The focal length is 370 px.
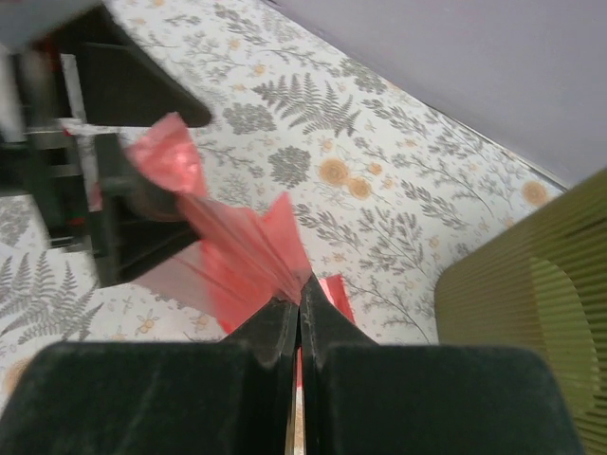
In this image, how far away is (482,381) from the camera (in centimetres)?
3.2

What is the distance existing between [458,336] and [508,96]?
0.331 m

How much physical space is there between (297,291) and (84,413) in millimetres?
90

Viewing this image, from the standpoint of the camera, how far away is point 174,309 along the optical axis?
430 mm

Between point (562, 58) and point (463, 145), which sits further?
point (463, 145)

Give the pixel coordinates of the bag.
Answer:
[232,250]

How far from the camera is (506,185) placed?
20.77 inches

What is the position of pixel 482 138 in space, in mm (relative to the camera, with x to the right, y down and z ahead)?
(264, -137, 548)

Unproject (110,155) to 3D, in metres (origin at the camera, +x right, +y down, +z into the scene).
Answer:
(-0.062, -0.024, 0.118)

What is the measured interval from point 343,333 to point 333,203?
1.349 ft

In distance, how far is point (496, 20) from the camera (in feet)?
1.411

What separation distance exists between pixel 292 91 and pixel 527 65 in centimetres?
30.4

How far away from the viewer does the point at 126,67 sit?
194mm

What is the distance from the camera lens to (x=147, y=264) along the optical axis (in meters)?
0.193

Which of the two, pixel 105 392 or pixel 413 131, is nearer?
pixel 105 392

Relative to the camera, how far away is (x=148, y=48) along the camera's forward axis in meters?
0.536

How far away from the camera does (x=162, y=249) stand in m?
0.194

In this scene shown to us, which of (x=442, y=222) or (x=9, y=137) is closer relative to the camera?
(x=9, y=137)
